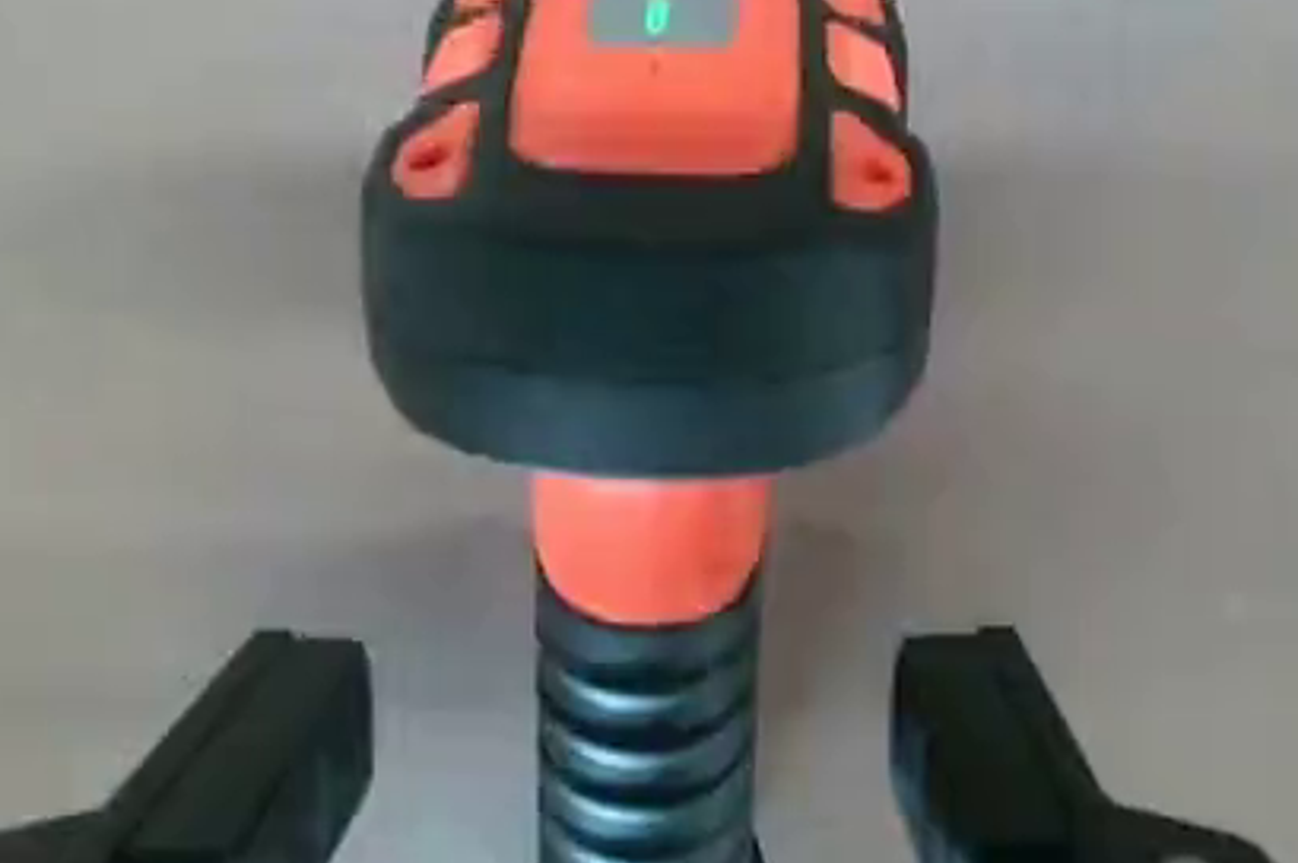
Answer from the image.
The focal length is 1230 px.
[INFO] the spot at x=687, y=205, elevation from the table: 10 cm
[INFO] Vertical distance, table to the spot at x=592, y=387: 10 cm
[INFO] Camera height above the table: 22 cm
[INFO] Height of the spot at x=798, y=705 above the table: 0 cm
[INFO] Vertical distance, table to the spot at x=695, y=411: 10 cm
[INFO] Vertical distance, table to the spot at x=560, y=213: 10 cm
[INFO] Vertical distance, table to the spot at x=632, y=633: 8 cm
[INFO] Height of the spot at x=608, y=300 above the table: 10 cm
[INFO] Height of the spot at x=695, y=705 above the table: 8 cm
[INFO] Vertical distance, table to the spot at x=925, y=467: 0 cm
